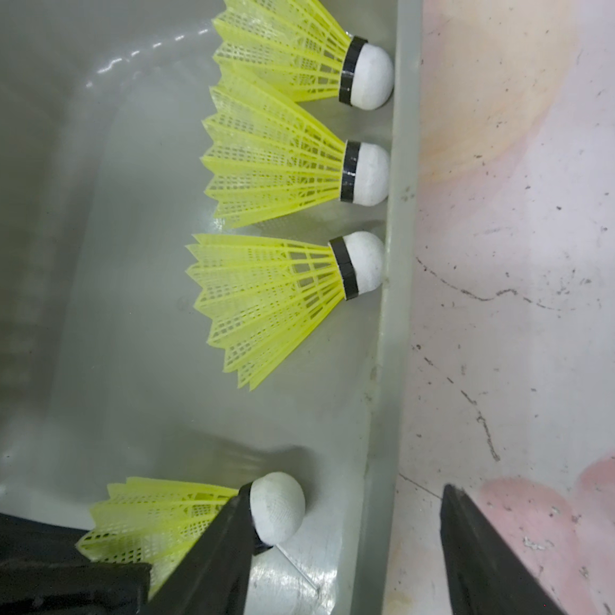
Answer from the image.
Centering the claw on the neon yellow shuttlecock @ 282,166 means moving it 1.1 inches left and 2.8 inches up.
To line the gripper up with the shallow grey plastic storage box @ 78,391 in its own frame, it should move 6.2 inches left and 1.8 inches down.
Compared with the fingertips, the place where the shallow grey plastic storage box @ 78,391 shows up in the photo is higher.
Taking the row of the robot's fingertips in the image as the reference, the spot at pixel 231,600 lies below it.
